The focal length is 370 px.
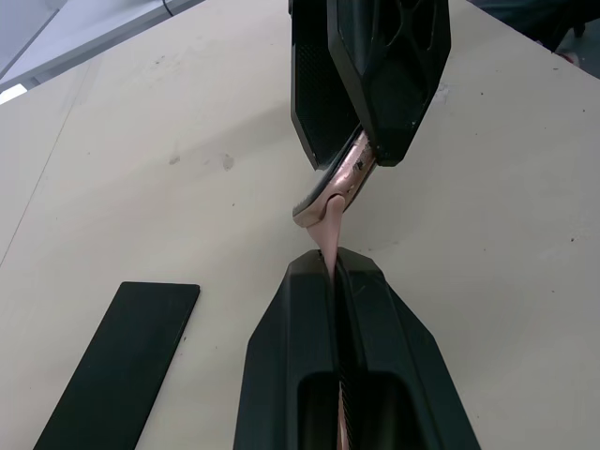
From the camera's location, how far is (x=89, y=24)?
841mm

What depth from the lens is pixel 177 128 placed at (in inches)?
12.36

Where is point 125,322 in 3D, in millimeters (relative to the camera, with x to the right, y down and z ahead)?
(-89, 49, 191)

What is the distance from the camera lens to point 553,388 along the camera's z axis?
11.5cm

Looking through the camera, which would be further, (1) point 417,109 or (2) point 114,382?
(2) point 114,382

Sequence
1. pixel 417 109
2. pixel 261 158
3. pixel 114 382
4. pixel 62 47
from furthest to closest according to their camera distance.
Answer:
pixel 62 47
pixel 261 158
pixel 114 382
pixel 417 109

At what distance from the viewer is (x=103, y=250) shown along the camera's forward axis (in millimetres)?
244

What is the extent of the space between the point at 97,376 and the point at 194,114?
219 mm

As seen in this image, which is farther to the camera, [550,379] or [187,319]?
[187,319]

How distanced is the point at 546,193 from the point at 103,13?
100.3cm

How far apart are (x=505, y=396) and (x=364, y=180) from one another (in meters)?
0.088

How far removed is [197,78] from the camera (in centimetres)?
36.7

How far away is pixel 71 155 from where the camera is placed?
0.364 meters

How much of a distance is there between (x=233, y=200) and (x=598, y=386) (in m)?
0.186

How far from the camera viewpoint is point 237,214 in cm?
21.8

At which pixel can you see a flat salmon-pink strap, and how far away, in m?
[330,240], 0.088 m

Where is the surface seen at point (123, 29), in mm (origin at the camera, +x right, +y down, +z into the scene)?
(-349, -396, 740)

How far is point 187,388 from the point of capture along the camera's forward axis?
0.530 ft
